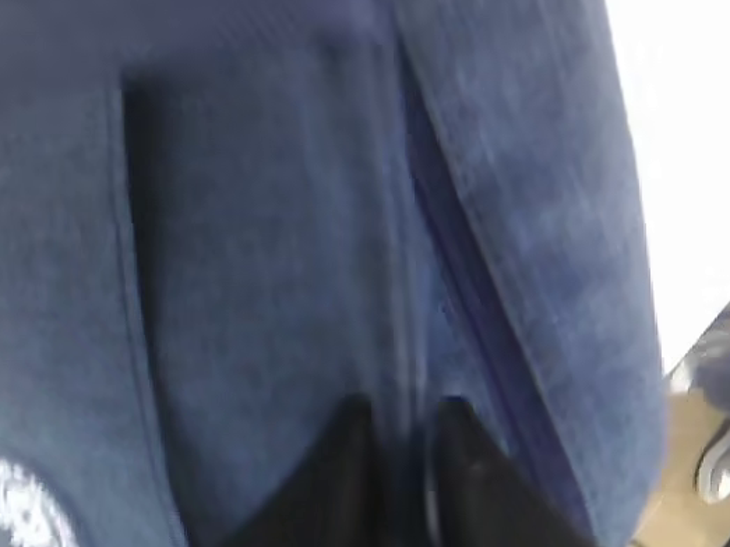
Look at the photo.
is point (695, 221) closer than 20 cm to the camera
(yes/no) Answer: No
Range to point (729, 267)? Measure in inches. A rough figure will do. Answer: 19 in
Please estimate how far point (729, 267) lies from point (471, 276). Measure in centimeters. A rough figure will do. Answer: 41 cm
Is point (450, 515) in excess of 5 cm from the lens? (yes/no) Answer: Yes
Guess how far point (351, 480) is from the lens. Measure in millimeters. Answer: 90 mm
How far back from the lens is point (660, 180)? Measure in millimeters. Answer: 436 mm
